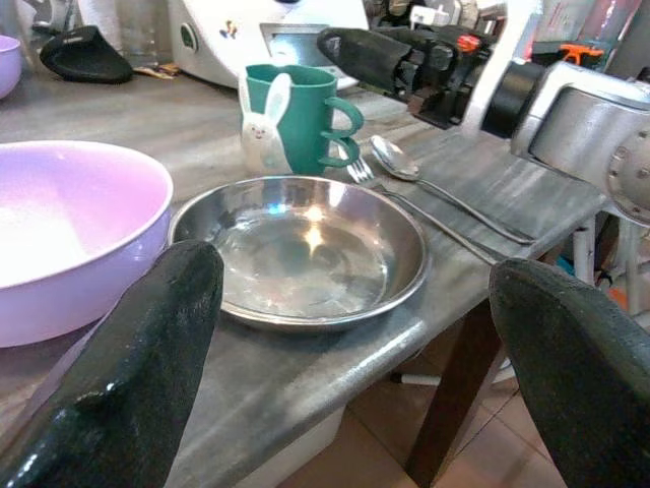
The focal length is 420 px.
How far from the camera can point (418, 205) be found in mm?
355

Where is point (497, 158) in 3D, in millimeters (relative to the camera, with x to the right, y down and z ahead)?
(199, -97, 475)

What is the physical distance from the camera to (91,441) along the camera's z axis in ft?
0.170

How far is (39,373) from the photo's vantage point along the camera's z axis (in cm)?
18.5

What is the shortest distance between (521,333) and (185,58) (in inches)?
25.20

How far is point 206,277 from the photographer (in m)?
0.089

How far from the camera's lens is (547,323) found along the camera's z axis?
0.252ft

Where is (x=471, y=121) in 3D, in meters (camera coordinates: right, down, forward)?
(0.089, -0.073, 0.249)

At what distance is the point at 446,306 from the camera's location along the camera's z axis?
25.2 centimetres

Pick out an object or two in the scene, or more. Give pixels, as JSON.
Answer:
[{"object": "metal fork", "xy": [401, 199]}]

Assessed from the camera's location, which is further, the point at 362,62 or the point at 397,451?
the point at 397,451

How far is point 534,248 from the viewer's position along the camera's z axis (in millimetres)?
318

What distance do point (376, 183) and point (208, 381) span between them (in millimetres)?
246

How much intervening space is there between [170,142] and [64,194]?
0.190 meters

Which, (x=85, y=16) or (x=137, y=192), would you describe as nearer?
(x=137, y=192)

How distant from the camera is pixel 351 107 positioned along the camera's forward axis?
0.303 meters

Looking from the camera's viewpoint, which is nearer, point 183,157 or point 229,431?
point 229,431
